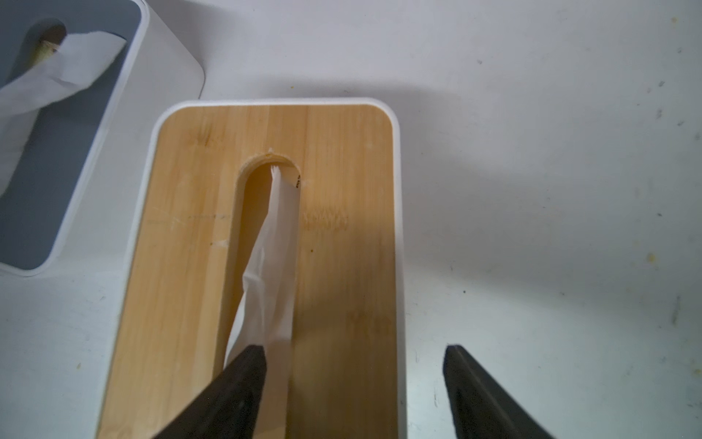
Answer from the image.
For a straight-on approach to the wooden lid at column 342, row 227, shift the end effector 0.2 inches to the left and 1.5 inches up.
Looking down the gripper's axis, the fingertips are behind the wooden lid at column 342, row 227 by 1.1 inches.
